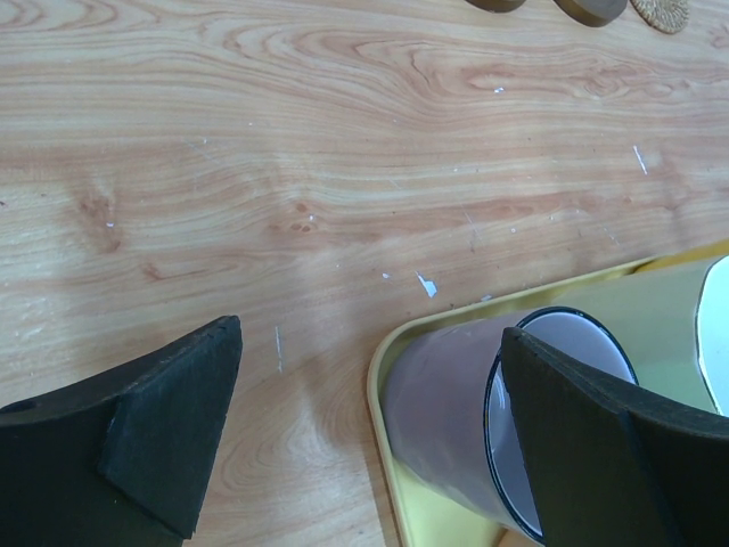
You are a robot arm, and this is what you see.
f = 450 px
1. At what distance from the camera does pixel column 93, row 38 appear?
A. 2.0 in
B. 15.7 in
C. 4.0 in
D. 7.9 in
D
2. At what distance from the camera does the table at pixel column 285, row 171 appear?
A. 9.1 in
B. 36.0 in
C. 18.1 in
A
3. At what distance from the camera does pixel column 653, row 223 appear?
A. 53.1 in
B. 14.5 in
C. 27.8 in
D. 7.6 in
B
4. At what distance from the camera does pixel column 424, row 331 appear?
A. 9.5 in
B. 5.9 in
A
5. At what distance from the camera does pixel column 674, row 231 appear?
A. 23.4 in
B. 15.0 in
B
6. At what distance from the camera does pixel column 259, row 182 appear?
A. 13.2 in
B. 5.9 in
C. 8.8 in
C
